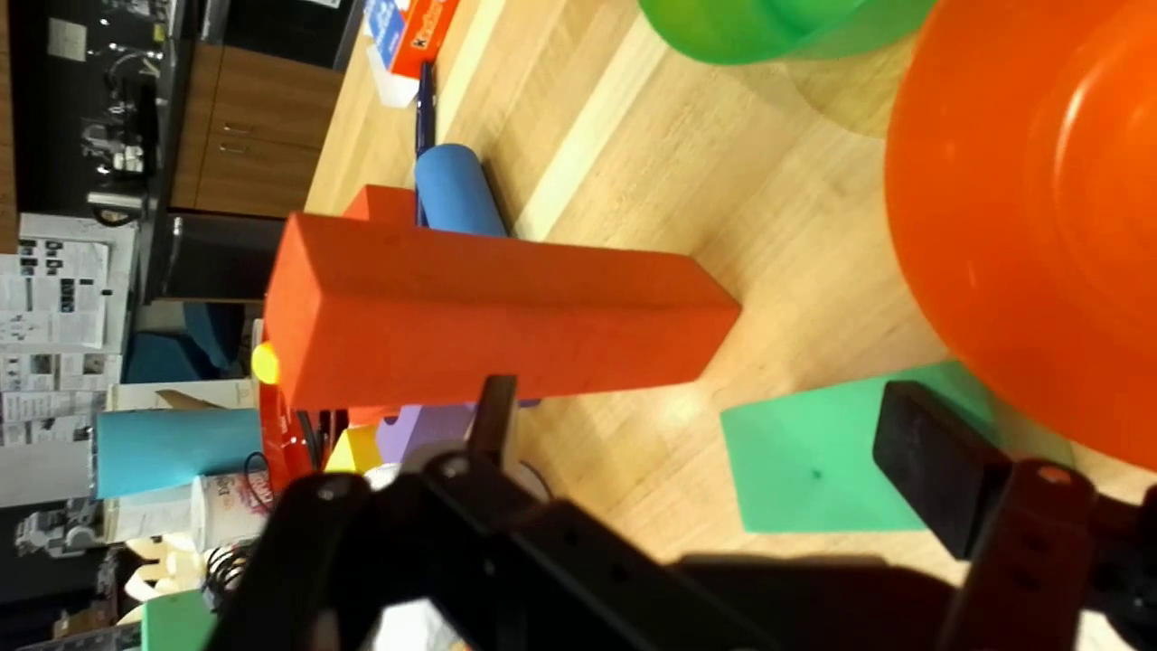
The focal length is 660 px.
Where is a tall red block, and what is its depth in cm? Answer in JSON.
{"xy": [506, 317], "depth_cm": 17.3}
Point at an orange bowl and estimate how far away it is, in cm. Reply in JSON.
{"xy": [1021, 208], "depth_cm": 16.5}
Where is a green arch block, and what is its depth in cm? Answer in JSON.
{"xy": [804, 460], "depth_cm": 19.2}
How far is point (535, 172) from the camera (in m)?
0.345
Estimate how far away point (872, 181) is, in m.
0.200
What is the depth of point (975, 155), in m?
0.168
